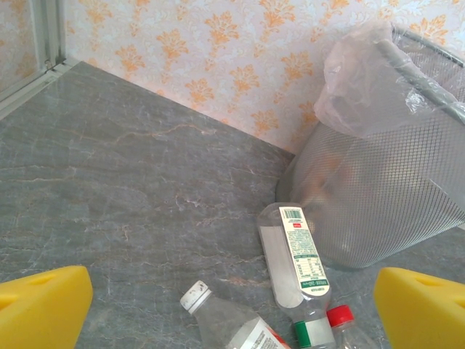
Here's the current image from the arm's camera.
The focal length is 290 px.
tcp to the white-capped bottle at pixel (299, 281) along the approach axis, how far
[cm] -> approx. 17.9 cm
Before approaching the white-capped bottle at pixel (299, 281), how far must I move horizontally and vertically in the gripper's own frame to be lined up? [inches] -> right 3.1 in, then down 7.3 in
